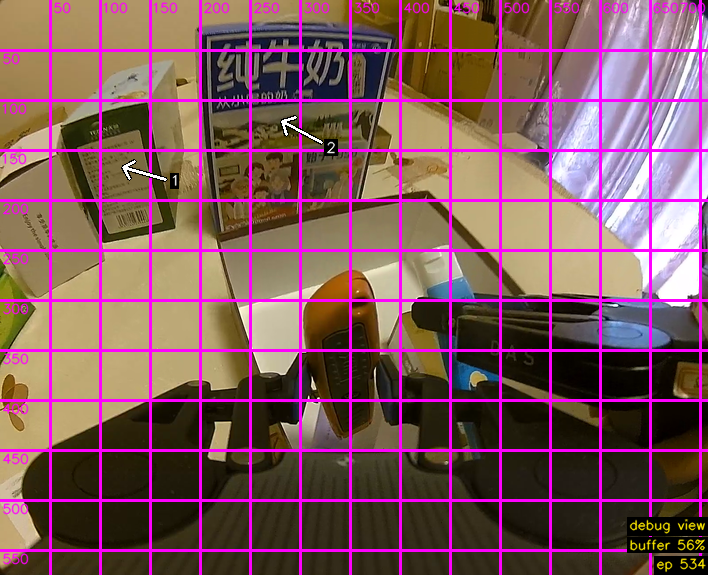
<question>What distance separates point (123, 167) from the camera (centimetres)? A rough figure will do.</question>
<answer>34 cm</answer>
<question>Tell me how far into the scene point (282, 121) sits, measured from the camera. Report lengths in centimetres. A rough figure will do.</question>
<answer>35 cm</answer>
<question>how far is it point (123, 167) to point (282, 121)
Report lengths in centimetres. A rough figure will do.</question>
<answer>22 cm</answer>
